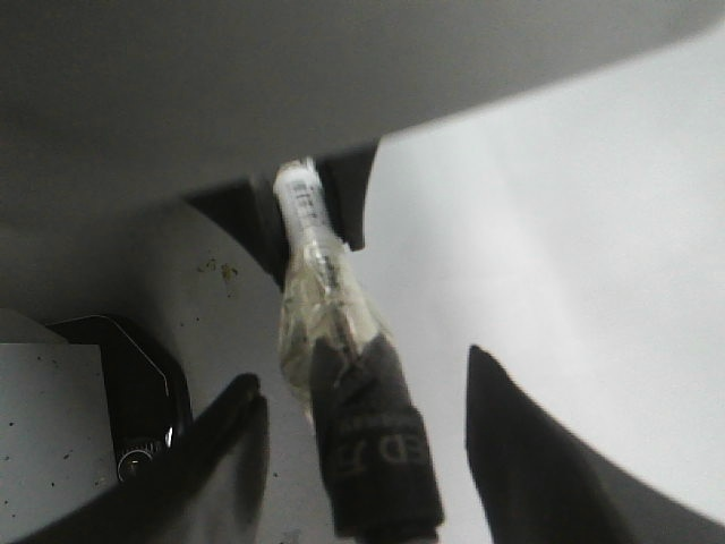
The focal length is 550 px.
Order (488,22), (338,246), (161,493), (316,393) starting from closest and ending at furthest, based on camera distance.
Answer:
(488,22) → (161,493) → (316,393) → (338,246)

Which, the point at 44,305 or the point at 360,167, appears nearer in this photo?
the point at 360,167

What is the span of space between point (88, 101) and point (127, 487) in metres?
0.06

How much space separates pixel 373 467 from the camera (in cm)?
9.1

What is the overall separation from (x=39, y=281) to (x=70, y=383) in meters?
0.34

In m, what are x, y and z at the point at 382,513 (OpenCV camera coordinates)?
(0.002, 0.039, 0.086)

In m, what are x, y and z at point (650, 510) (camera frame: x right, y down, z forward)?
(0.034, 0.030, 0.066)

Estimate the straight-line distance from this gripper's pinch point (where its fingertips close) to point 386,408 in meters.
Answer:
0.01

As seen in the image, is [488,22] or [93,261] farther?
[93,261]

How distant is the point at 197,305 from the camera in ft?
3.29

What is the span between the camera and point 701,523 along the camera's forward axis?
6.5cm

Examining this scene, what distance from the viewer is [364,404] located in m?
0.11

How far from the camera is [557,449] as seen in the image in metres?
0.08

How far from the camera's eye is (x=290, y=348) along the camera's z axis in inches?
5.50

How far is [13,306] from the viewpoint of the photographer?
0.94 meters

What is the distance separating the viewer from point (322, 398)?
0.379 feet

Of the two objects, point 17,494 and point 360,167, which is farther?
point 17,494

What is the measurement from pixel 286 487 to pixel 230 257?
1.370ft

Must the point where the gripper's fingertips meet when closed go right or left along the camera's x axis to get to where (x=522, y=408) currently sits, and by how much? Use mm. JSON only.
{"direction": "right", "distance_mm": 26}

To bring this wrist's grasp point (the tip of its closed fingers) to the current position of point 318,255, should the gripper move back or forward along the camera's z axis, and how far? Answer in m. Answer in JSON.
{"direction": "forward", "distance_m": 0.025}

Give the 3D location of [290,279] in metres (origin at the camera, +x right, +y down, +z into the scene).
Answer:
(-0.020, 0.005, 0.149)

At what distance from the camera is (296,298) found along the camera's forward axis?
142mm

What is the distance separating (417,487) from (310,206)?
0.08 metres

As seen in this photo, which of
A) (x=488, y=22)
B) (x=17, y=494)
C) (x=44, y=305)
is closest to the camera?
(x=488, y=22)

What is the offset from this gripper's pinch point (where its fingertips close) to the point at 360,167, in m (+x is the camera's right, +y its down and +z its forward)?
(-0.002, -0.055, 0.019)

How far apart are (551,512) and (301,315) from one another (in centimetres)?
7.7

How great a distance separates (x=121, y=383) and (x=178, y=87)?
88.7cm
